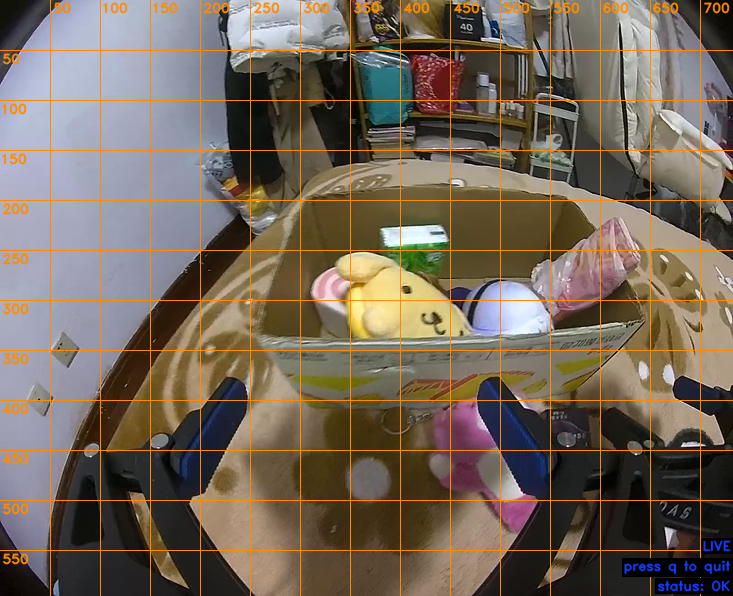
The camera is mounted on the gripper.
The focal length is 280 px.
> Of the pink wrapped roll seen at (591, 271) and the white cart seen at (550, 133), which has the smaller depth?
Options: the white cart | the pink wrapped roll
the pink wrapped roll
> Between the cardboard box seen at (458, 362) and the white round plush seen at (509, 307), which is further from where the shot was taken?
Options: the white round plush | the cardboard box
the white round plush
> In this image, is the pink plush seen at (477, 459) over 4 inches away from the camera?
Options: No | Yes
Yes
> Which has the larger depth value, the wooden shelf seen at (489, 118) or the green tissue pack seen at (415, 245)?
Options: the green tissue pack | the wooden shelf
the wooden shelf
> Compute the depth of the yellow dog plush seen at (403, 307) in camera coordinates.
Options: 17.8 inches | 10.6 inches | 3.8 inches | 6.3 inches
6.3 inches
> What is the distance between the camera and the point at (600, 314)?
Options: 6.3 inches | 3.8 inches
6.3 inches
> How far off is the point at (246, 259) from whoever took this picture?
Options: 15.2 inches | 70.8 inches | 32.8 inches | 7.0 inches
15.2 inches
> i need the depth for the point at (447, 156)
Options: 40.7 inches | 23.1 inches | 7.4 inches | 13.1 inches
40.7 inches
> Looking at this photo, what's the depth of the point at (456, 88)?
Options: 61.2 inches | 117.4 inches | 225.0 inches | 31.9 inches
31.9 inches
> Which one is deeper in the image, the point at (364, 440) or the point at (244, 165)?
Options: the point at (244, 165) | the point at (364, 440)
the point at (244, 165)
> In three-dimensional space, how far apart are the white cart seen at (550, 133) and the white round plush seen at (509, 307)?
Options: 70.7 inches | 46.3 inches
46.3 inches
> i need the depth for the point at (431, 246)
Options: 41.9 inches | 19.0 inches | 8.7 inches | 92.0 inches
8.7 inches
